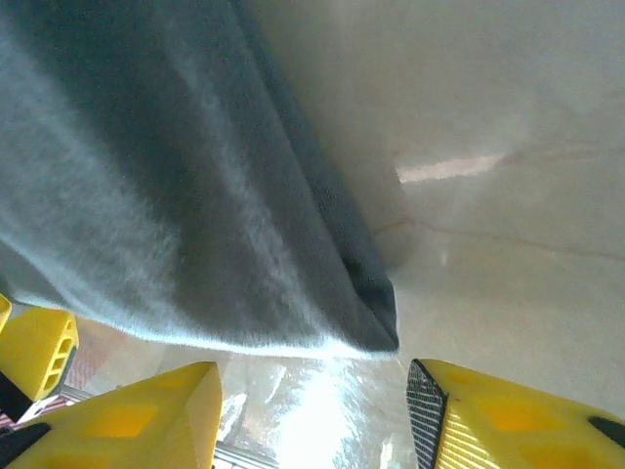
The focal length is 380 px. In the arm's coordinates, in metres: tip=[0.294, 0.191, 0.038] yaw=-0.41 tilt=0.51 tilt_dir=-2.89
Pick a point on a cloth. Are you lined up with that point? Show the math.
Cloth: pixel (177, 210)
Spot straight below the gripper: (355, 287)
Gap right in the image ≈ -0.036 m
Gap up in the image ≈ 0.037 m
Image right, in the arm's axes = (cos(yaw), sin(yaw)) = (cos(-0.41), sin(-0.41)) = (0.917, -0.399)
Image up, in the arm's axes = (-sin(yaw), cos(yaw)) = (0.399, 0.917)
Move = gap right × image right + gap up × image up = -0.036 × (0.917, -0.399) + 0.037 × (0.399, 0.917) = (-0.018, 0.048) m
Target = tip + move = (0.294, 0.191) + (-0.018, 0.048) = (0.276, 0.239) m
Length of the move = √((-0.018)² + 0.048²) = 0.051 m
Lined up (within 0.02 m)? 0.051 ≥ 0.02, so no
